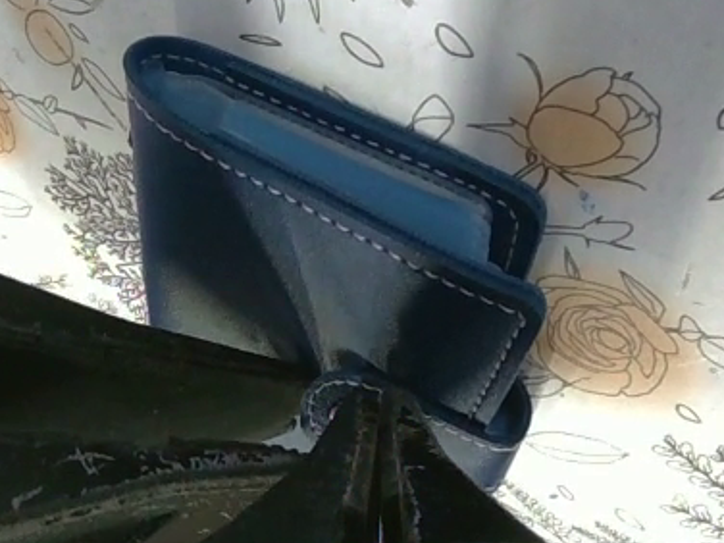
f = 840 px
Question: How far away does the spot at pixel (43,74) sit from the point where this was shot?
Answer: Approximately 17.0 cm.

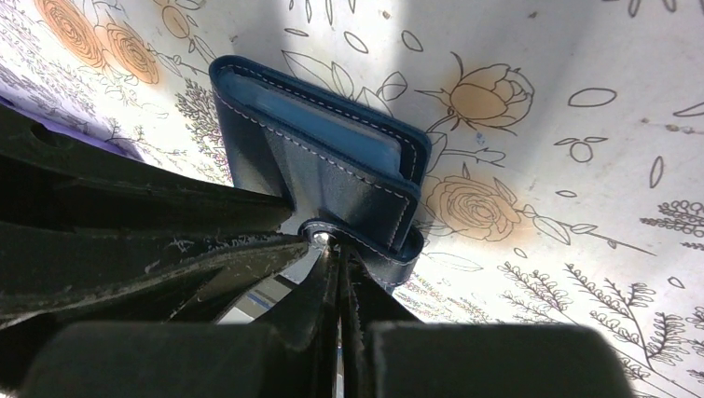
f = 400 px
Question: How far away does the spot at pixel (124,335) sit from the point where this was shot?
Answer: Approximately 3.3 cm.

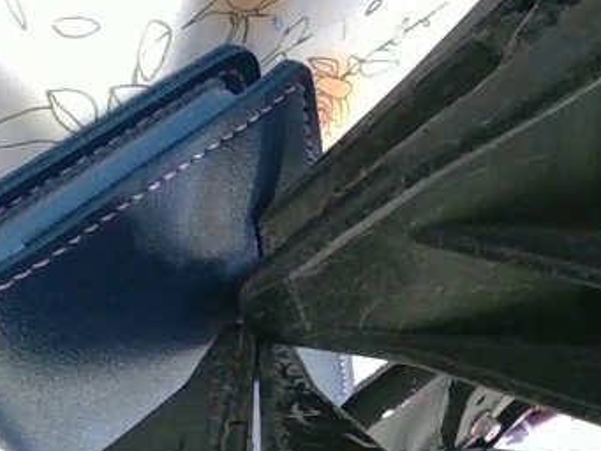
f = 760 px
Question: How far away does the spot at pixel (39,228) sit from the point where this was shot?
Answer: Approximately 11.0 cm.

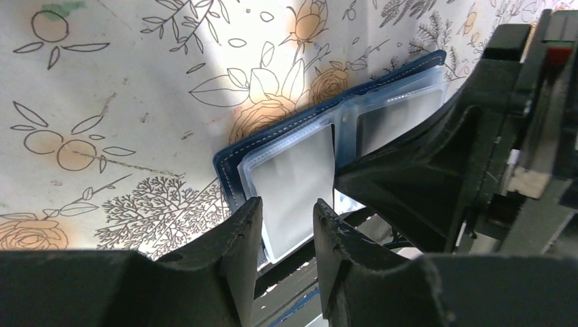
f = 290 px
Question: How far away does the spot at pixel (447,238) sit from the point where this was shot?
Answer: Approximately 13.1 cm.

